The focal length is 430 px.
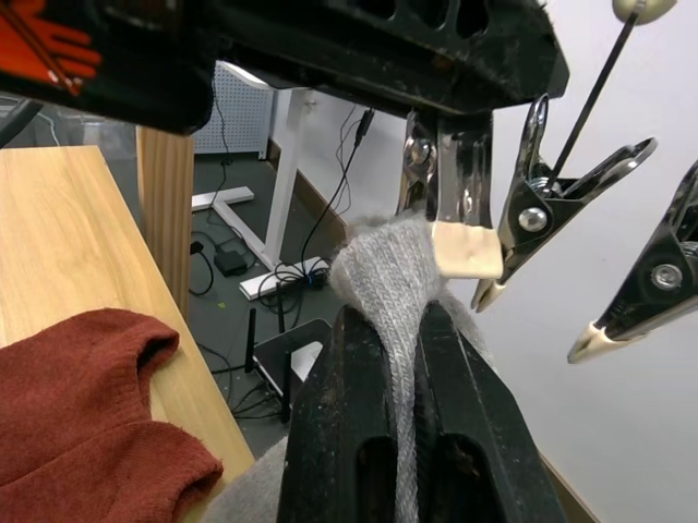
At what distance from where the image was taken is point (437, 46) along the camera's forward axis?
0.076 meters

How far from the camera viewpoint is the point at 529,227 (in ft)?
0.406

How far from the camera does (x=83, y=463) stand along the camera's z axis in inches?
7.93

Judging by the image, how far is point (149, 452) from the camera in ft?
0.718

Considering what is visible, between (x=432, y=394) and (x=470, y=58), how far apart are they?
6.2 centimetres

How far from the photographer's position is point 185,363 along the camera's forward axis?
280 mm

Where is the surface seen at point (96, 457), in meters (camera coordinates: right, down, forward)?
(-0.124, 0.097, 0.205)

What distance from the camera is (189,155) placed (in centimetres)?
43.2

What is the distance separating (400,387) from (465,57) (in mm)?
62

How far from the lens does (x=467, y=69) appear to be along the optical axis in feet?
0.272

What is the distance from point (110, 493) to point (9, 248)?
0.213 m

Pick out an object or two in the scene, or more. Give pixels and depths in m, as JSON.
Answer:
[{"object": "grey sock", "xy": [386, 283], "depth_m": 0.075}, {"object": "red sock", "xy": [87, 403], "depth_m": 0.226}]

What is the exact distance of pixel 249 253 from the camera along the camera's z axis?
1.302 meters

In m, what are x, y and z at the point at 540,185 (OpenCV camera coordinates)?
(0.054, -0.021, 0.121)

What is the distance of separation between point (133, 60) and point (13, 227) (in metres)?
0.359

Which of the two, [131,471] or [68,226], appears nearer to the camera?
[131,471]

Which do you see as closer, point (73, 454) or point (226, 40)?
point (226, 40)

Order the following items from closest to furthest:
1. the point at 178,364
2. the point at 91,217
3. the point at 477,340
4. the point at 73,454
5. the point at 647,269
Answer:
the point at 477,340 → the point at 647,269 → the point at 73,454 → the point at 178,364 → the point at 91,217
